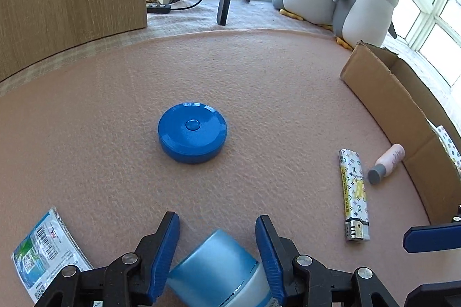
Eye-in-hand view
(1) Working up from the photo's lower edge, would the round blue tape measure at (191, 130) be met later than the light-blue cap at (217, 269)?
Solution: yes
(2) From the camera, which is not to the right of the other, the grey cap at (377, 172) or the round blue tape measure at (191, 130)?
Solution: the round blue tape measure
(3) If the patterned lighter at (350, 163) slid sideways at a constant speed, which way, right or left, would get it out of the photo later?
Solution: left
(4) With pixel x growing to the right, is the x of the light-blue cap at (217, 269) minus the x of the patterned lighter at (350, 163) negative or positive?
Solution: negative
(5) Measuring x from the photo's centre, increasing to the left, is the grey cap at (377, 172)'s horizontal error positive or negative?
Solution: negative
